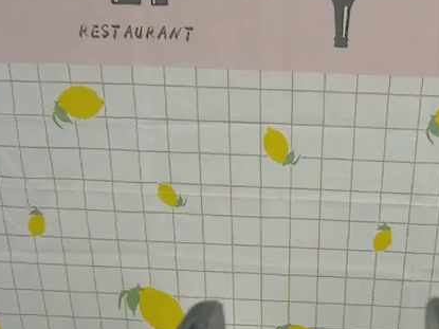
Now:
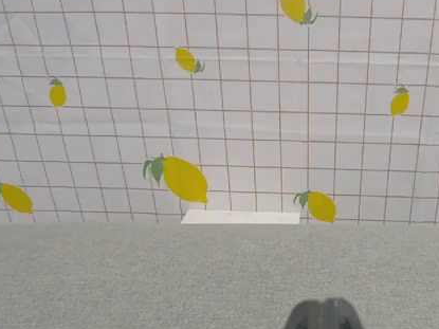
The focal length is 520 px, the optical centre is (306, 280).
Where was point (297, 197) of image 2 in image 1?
out of view
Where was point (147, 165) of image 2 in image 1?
[123, 295]
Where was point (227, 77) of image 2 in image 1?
[209, 212]
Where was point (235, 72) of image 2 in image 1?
[217, 207]
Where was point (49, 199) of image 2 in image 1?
[18, 327]
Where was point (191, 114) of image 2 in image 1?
[171, 247]
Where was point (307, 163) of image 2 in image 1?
[288, 296]
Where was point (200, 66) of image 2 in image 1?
[182, 201]
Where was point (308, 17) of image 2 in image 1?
[290, 158]
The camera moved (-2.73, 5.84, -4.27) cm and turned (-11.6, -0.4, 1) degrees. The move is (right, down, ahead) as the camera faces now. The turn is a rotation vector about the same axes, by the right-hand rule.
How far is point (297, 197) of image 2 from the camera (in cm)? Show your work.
Same point in image 1: out of view, so can't triangulate
Estimated depth ≈ 100.9 cm
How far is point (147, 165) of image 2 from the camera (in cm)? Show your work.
Same point in image 1: (123, 295)
Lens distortion: small
With the camera's turn undone = (123, 295) rotated by (11.6, 0.4, -1) degrees = (124, 192)
Parallax in y = 192 - 165 = 27 px
Pixels from centre = 192 - 280 = -88 px
Depth = (focal length · move down - pixels from centre · move ahead) / parallax = (520 · 5.84 - (-88) · (-4.27)) / 27 = (3036.8 - 375.76) / 27 = 2661.04 / 27 = 98.6 cm
